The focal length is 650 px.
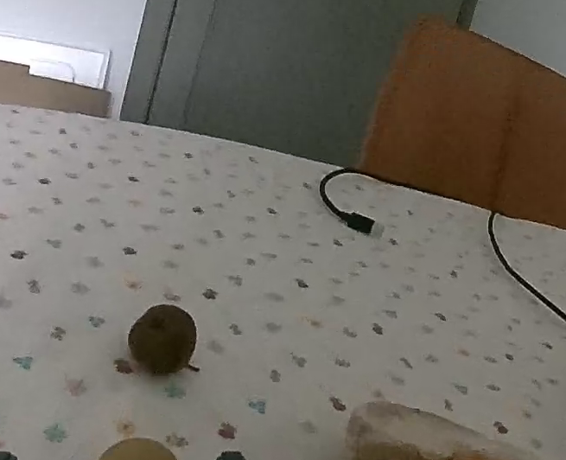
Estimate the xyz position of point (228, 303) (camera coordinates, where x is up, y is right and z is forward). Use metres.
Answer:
(-0.033, -0.025, 0.291)

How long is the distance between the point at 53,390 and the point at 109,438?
1.08 inches

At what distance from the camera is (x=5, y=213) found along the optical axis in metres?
0.294

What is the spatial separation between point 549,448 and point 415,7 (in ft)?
5.228

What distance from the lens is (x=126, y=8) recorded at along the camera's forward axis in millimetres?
1513

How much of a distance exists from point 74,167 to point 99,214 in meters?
0.057

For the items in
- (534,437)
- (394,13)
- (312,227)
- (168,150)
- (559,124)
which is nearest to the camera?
(534,437)

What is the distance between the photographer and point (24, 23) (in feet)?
4.772

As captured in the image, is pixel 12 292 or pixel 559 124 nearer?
pixel 12 292

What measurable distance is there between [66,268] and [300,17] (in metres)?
1.471

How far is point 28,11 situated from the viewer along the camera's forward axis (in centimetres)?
144.7

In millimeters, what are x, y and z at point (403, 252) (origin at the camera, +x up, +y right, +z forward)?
(-13, 80, 420)

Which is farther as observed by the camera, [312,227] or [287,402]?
[312,227]

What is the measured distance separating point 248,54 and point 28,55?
0.552 metres

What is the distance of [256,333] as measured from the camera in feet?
0.911

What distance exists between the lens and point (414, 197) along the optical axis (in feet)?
1.751

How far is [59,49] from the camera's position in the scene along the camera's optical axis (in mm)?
1489

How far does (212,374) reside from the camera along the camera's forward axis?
24.2cm

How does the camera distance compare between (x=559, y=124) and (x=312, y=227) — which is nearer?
(x=312, y=227)

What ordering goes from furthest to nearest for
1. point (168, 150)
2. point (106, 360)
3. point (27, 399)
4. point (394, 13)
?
1. point (394, 13)
2. point (168, 150)
3. point (106, 360)
4. point (27, 399)

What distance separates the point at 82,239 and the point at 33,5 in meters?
1.372

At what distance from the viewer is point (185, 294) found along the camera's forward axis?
285 mm

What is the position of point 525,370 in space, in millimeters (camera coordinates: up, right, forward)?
(-72, 139, 339)
